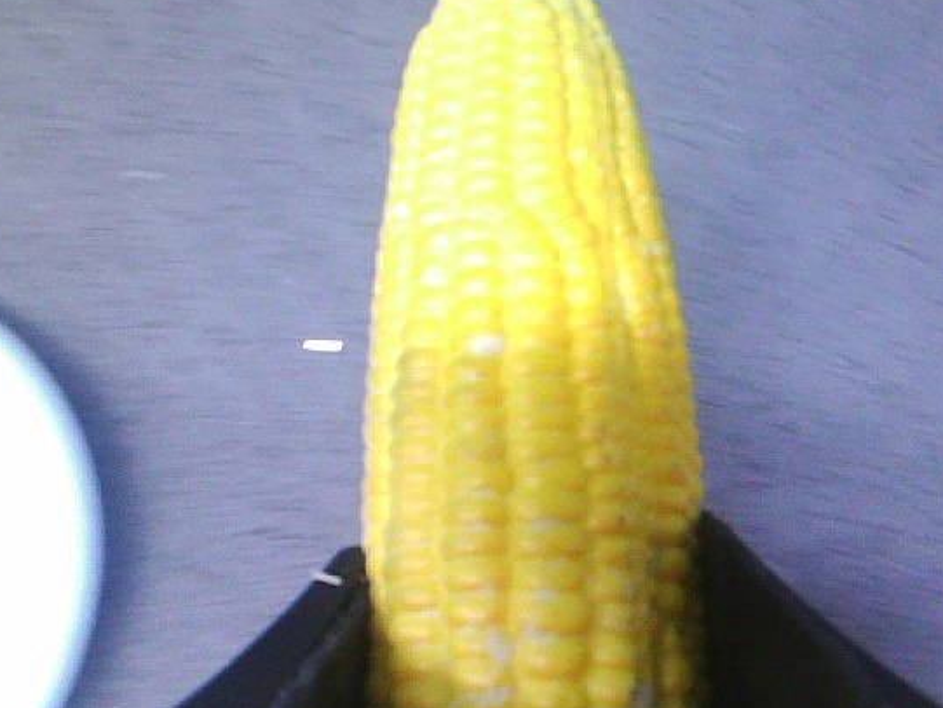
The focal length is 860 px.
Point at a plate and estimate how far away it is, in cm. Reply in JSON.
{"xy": [37, 506], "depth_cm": 25.0}
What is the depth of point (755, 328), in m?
0.29
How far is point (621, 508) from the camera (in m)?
0.09
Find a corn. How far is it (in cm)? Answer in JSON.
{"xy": [534, 464], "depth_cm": 9.2}
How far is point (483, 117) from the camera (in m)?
0.11
